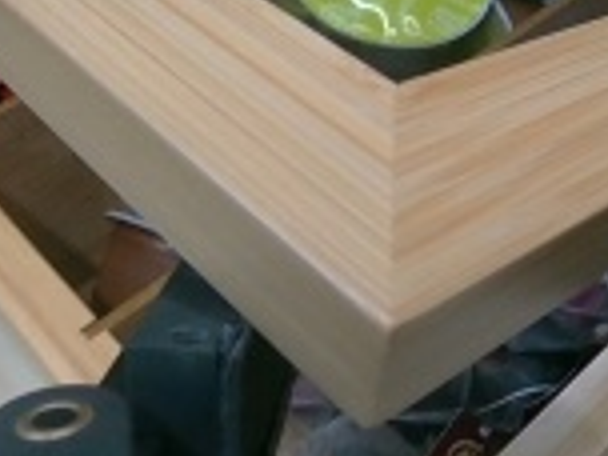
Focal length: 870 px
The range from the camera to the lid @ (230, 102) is 7.8 cm.
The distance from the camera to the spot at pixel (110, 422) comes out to 6.8 cm.
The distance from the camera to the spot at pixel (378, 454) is 17.6 cm.
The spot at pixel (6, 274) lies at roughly 17.4 cm from the camera.
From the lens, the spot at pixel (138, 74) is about 8.1 cm away.
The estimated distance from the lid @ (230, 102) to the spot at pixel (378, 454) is 11.5 cm.
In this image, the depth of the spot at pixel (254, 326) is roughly 7.5 cm.
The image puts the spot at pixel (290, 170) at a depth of 7.2 cm.
